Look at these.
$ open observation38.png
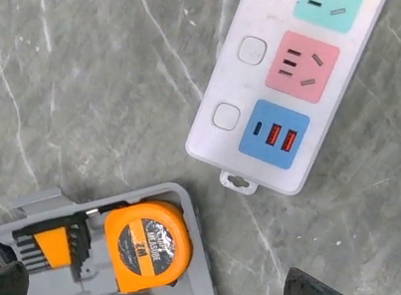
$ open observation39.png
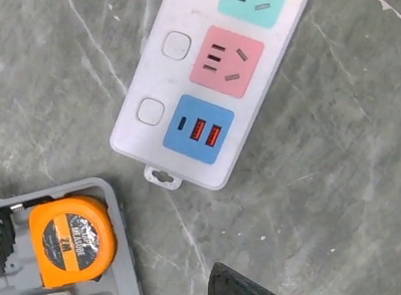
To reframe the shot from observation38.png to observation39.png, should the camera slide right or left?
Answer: right
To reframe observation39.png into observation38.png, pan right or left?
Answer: left
